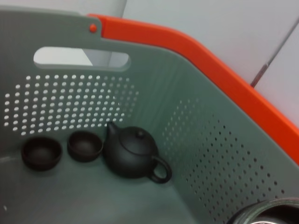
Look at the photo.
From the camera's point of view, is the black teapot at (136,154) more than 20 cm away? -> Yes
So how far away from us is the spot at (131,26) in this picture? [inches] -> Maybe 12.8 in.
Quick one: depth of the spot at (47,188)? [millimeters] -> 345 mm from the camera.
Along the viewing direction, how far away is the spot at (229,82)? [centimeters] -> It's roughly 32.8 cm from the lens.
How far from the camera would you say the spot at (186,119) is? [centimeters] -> Roughly 38.7 cm from the viewpoint.
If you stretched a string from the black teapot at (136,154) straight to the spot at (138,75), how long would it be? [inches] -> That's roughly 4.2 in.
